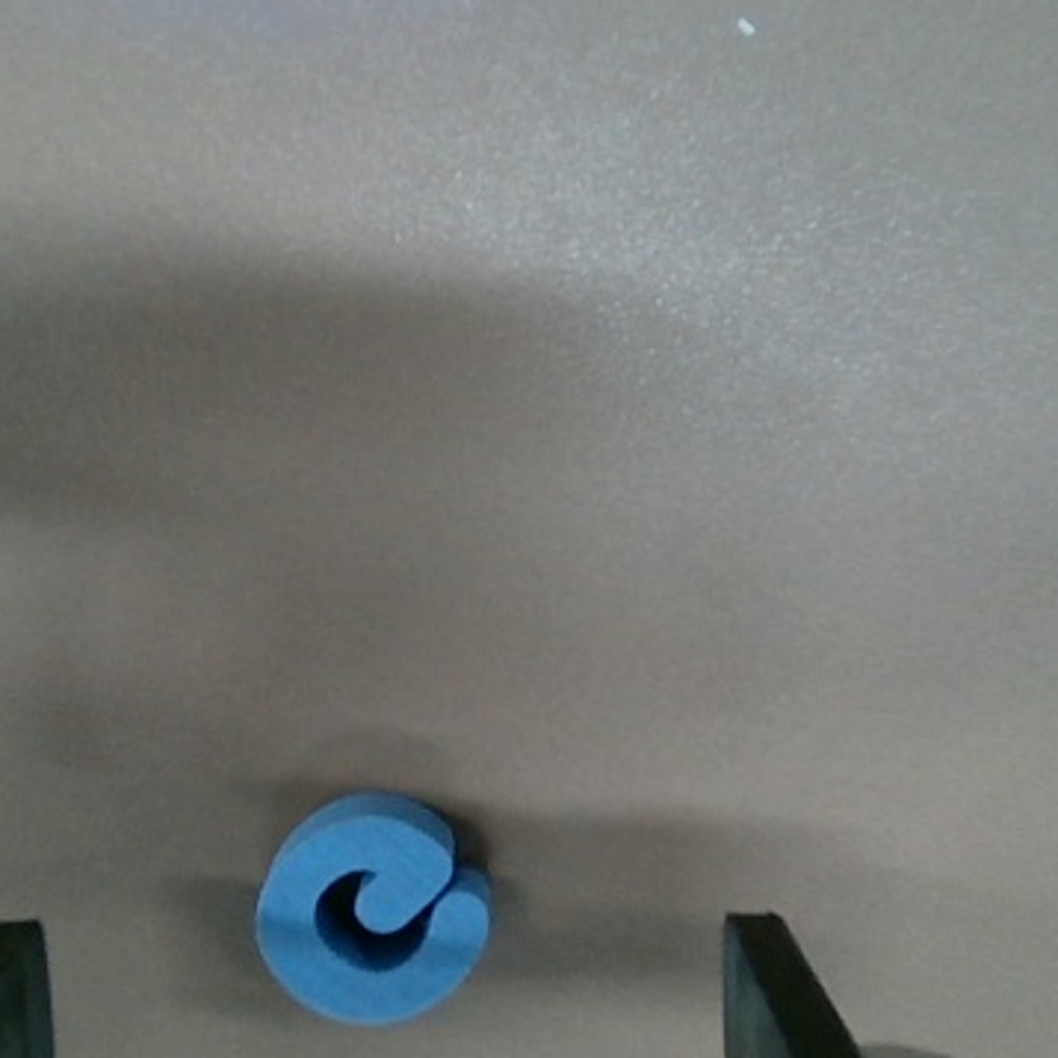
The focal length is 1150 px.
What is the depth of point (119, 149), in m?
0.146
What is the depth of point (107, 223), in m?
0.148
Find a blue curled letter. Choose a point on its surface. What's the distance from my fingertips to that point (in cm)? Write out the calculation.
Where the fingertips would meet: pixel (390, 935), depth ≈ 16.4 cm
Blue curled letter: pixel (370, 914), depth ≈ 15.9 cm
Forward = object depth - fingertip depth = 15.9 - 16.4 = -0.5 cm
Right of the fingertips ≈ -0.2 cm
Down from the fingertips ≈ -0.5 cm
Straight-line distance = √(forward² + right² + down²) = √((-0.5)² + (-0.2)² + (-0.5)²) = 0.7 cm
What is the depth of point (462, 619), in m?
0.159
